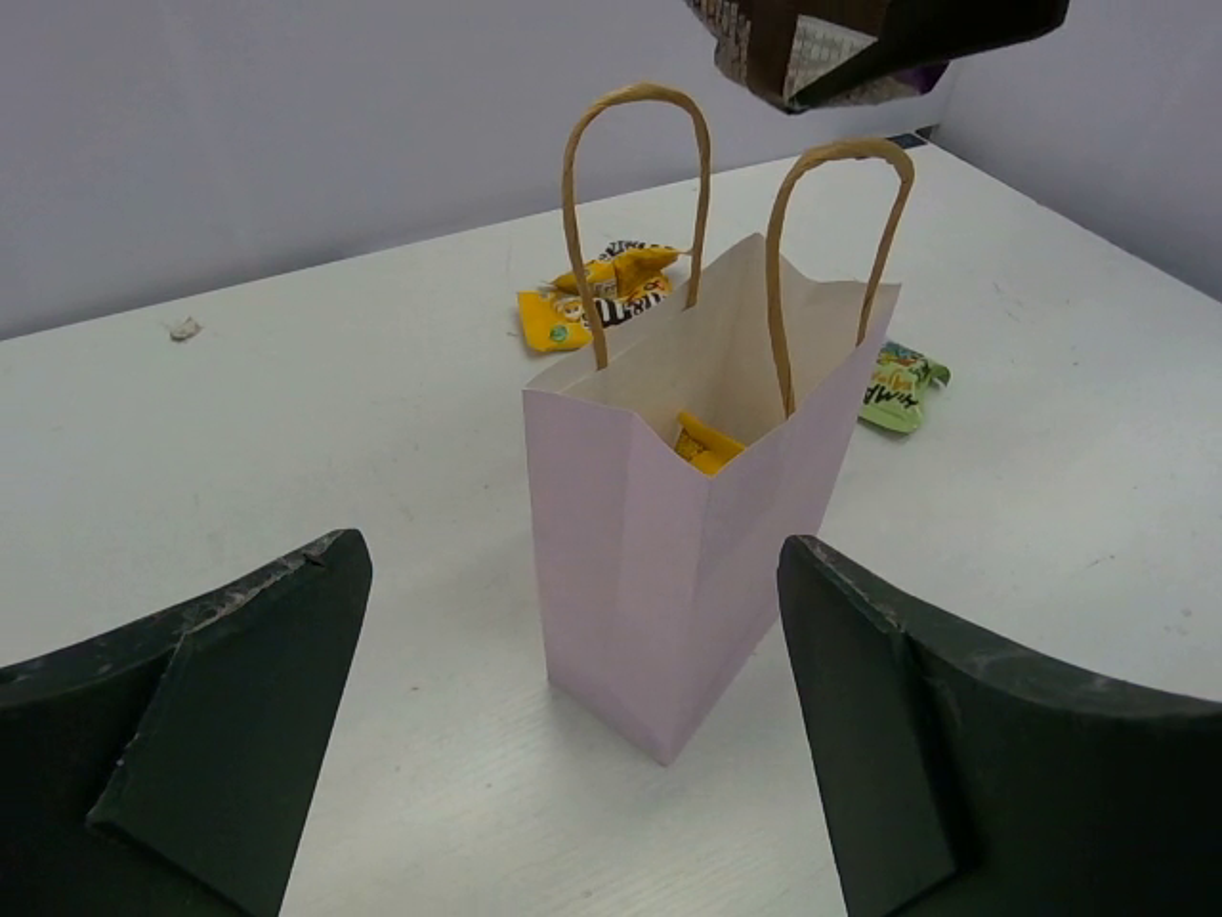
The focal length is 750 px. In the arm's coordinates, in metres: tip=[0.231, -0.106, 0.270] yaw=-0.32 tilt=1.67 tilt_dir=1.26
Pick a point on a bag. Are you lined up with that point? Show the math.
Bag: at (655, 553)
Going straight down, the gripper lands at: (568, 913)
Gap right in the image ~ 0.029 m
Gap up in the image ~ 0.078 m
Image right, in the arm's axes = (cos(yaw), sin(yaw)) = (cos(-0.32), sin(-0.32)) = (0.949, -0.315)
Image up, in the arm's axes = (-sin(yaw), cos(yaw)) = (0.315, 0.949)
Move = gap right * image right + gap up * image up = 0.029 * (0.949, -0.315) + 0.078 * (0.315, 0.949) = (0.052, 0.065) m
New position = tip + move = (0.231, -0.106) + (0.052, 0.065) = (0.283, -0.041) m
Distance to move = sqrt(0.052**2 + 0.065**2) = 0.083 m
Lined up (within 0.02 m)? 0.083 >= 0.02, so no
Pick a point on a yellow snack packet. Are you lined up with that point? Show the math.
Yellow snack packet: at (707, 447)
Going straight down, the gripper lands at: (568, 913)
Gap right in the image ~ 0.063 m
Gap up in the image ~ 0.181 m
Image right, in the arm's axes = (cos(yaw), sin(yaw)) = (cos(-0.32), sin(-0.32)) = (0.949, -0.315)
Image up, in the arm's axes = (-sin(yaw), cos(yaw)) = (0.315, 0.949)
Move = gap right * image right + gap up * image up = 0.063 * (0.949, -0.315) + 0.181 * (0.315, 0.949) = (0.117, 0.152) m
New position = tip + move = (0.231, -0.106) + (0.117, 0.152) = (0.348, 0.046) m
Distance to move = sqrt(0.117**2 + 0.152**2) = 0.192 m
Lined up (within 0.02 m)? 0.192 >= 0.02, so no
